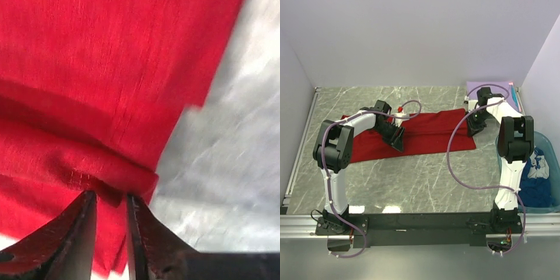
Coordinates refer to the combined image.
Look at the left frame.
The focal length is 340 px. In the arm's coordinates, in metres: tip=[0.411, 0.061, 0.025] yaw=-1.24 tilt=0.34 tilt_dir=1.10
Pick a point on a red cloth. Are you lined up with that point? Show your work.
Red cloth: at (56, 37)
Where the gripper would land: (112, 189)
Error right in the picture ≈ -0.022 m
Error up in the picture ≈ 0.066 m
Picture right, in the arm's axes = (cos(yaw), sin(yaw)) = (cos(-1.24), sin(-1.24)) = (0.325, -0.946)
Picture up, in the arm's axes = (-sin(yaw), cos(yaw)) = (0.946, 0.325)
Move = error right × picture right + error up × picture up = -0.022 × (0.325, -0.946) + 0.066 × (0.946, 0.325) = (0.055, 0.042) m
New position = tip + move = (0.411, 0.061) + (0.055, 0.042) = (0.466, 0.103) m
Distance to move = √(0.055² + 0.042²) = 0.069 m
Lined up (within 0.02 m)? 0.069 ≥ 0.02, so no
